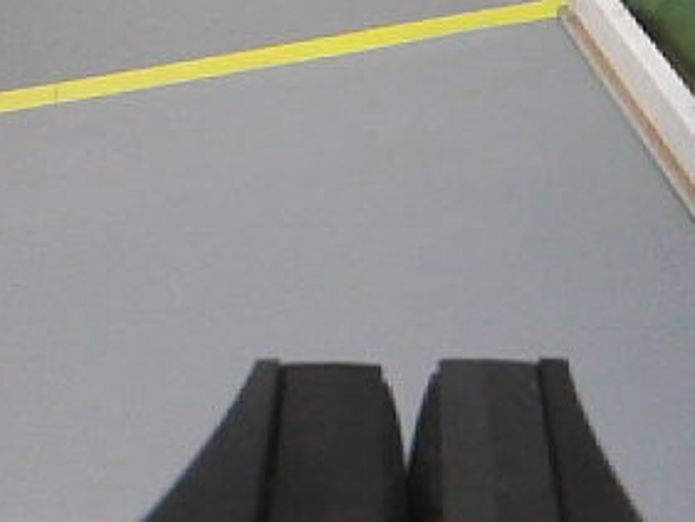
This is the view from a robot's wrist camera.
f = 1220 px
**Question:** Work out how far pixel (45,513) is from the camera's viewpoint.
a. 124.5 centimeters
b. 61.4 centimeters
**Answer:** a

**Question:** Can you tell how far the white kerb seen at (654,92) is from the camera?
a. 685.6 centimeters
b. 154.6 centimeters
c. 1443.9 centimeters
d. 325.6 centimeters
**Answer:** b

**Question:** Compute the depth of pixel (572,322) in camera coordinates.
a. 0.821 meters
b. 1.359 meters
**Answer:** b

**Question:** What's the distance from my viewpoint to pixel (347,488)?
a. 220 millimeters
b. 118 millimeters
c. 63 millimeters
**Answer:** b

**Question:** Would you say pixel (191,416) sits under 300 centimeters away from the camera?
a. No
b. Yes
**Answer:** b

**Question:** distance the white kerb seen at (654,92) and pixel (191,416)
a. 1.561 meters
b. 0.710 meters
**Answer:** b

